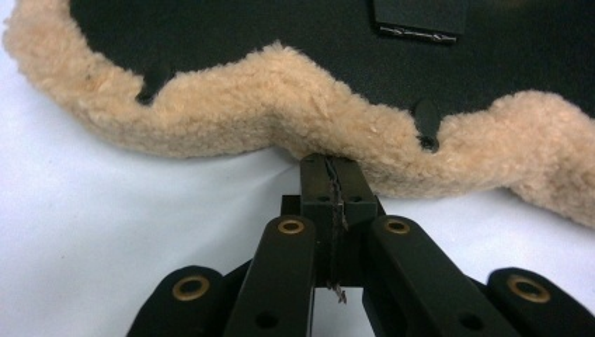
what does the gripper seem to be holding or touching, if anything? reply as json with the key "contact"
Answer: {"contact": "fluffy tan edging"}
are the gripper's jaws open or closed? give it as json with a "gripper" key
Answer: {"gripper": "closed"}
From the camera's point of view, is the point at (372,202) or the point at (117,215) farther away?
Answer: the point at (117,215)
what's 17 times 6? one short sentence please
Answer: 17 times 6 is 102.
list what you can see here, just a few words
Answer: black gripper, dark item with fuzzy tan trim, white surface
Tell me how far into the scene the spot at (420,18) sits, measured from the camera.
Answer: 139 mm
